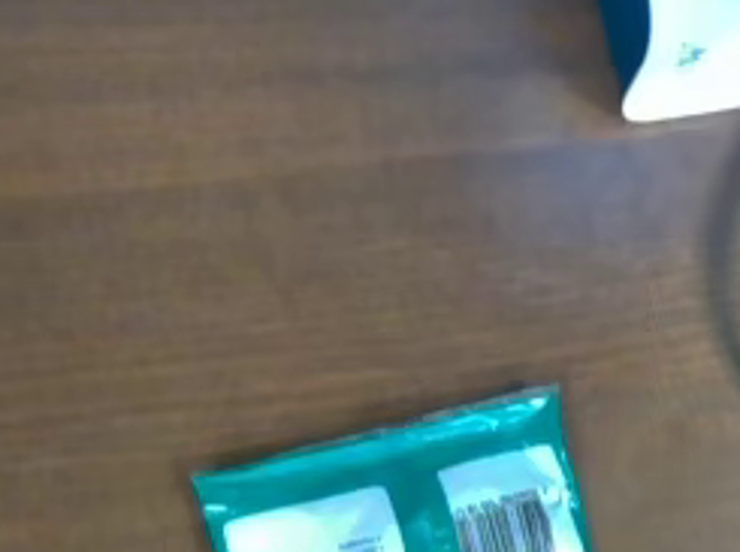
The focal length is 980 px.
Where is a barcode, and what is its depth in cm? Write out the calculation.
Pixel: (502, 526)
Endpoints: (462, 550), (550, 528)
Span in the image = sqrt((550 - 462)^2 + (550 - 528)^2) = 91 px
Actual span: about 3.5 cm
Depth = focal length * actual span / span in the image = 980 * 3.5 / 91 = 37.7 cm
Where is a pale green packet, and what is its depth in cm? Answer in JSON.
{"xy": [403, 547], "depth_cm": 36.1}
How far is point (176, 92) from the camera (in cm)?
38.4
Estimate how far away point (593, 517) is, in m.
0.393
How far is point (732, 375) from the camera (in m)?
0.416
